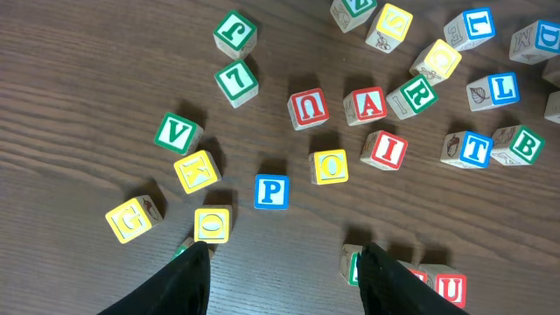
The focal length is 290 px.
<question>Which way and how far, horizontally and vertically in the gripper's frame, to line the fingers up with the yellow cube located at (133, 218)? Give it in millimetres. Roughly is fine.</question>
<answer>left 127, then down 81</answer>
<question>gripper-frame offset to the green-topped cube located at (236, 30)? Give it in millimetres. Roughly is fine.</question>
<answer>left 41, then up 63, then forward 212</answer>
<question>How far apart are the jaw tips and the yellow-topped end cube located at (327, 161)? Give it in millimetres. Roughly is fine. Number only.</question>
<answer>172</answer>
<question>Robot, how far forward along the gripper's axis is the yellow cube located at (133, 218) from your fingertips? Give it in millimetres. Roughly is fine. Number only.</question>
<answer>124</answer>
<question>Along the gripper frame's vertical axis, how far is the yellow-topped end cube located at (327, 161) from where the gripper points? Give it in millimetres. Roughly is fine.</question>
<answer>down 45</answer>
